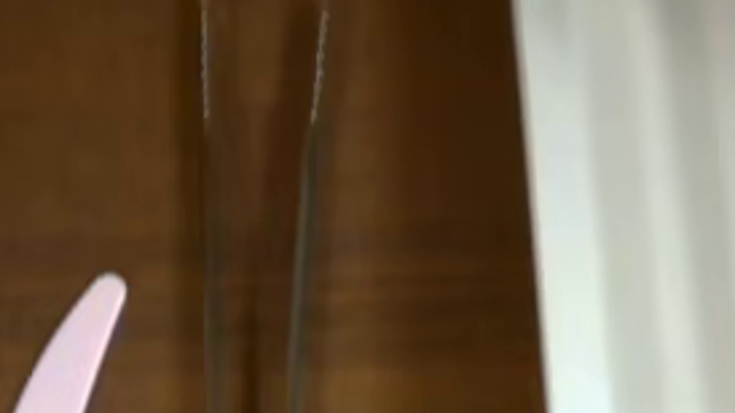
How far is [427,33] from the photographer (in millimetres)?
306

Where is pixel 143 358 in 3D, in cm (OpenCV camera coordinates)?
(-7.3, 4.9, 28.8)

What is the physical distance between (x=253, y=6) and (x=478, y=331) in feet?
0.45

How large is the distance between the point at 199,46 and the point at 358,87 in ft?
0.19

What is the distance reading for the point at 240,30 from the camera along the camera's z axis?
0.998 feet

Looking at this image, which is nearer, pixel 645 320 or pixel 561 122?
pixel 561 122

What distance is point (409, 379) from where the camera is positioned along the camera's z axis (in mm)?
289

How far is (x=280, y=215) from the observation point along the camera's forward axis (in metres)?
0.30

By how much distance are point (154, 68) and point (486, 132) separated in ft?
0.39

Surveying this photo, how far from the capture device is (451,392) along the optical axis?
28.9 cm

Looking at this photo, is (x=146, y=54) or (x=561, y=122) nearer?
(x=561, y=122)

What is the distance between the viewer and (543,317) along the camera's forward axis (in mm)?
241

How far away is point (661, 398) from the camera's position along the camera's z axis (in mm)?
290

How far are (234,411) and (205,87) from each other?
0.11 metres

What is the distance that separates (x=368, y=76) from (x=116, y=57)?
88 mm

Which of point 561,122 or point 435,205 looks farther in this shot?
point 435,205

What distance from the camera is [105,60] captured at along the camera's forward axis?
30.2cm

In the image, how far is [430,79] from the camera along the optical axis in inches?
11.95

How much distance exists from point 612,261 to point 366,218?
85 mm

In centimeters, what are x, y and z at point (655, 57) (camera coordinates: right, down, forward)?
(10.2, -5.3, 30.6)

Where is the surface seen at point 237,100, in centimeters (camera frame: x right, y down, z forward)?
(-4.5, -3.7, 30.1)
